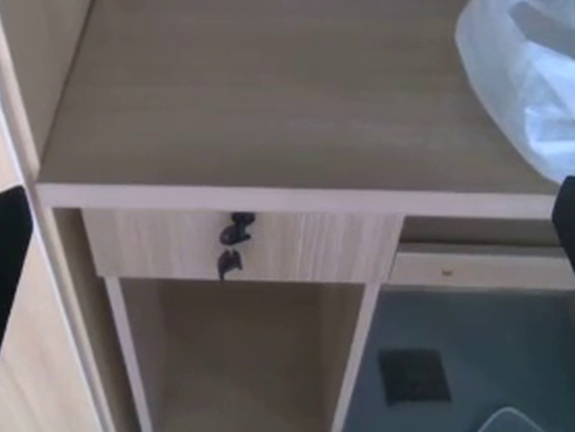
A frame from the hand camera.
point (x=59, y=7) observed depth (centimeters):
56.4
d_depth(point (x=270, y=318), point (x=202, y=223)) (centimeters):
47.6
distant one of point (x=277, y=198), point (x=117, y=21):
point (x=117, y=21)
camera range gap point (x=349, y=341) over point (x=200, y=258) (centimeters):
15.1
